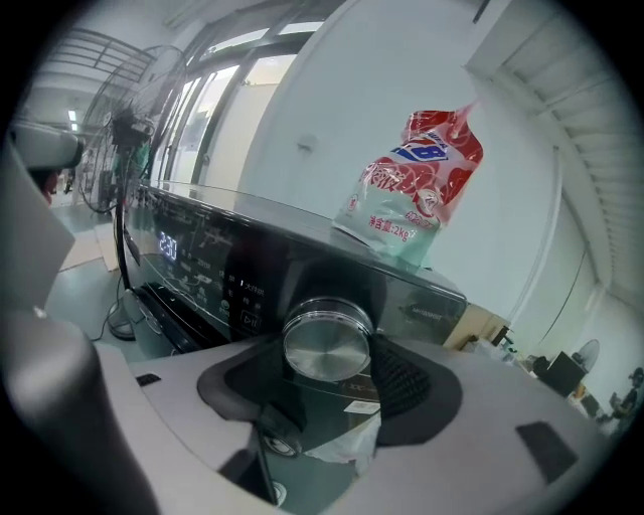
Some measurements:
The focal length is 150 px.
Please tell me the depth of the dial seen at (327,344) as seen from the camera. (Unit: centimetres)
8.8 cm
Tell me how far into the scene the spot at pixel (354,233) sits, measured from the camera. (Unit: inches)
7.4 in
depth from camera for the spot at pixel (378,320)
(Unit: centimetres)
10.4 cm
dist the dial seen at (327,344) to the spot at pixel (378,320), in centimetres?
4.2 cm
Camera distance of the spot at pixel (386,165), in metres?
0.161 m
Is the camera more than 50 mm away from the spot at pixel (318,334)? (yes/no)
Yes
